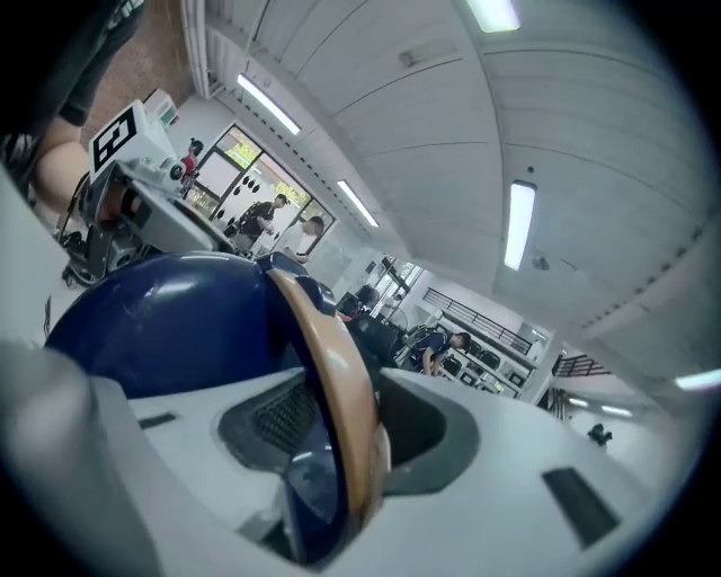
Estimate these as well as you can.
distance camera point (395, 136)
Give it in meters. Answer: 1.49
distance camera point (400, 214)
Give it in meters. Answer: 2.93
distance camera point (446, 361)
Give it in meters. Answer: 2.41
distance camera point (267, 154)
Give it in meters. Answer: 2.95
